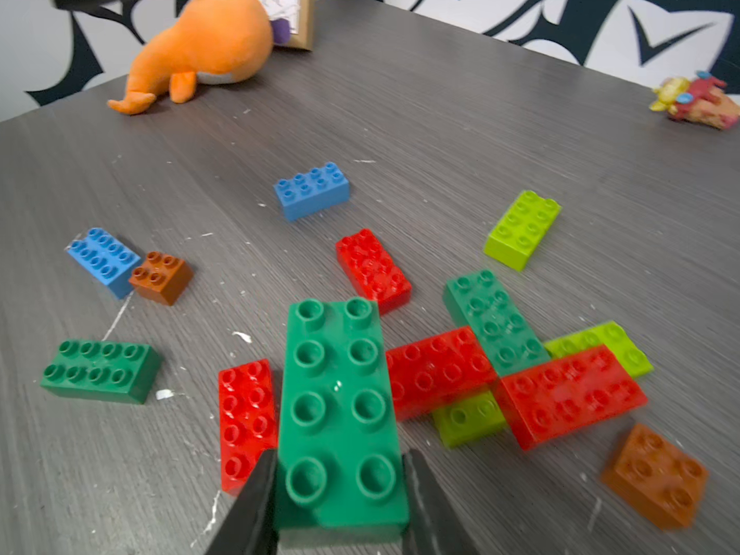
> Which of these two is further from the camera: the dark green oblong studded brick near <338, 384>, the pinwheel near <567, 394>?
the pinwheel
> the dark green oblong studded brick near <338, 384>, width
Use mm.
29 mm
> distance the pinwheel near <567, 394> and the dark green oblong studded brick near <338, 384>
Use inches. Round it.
6 in
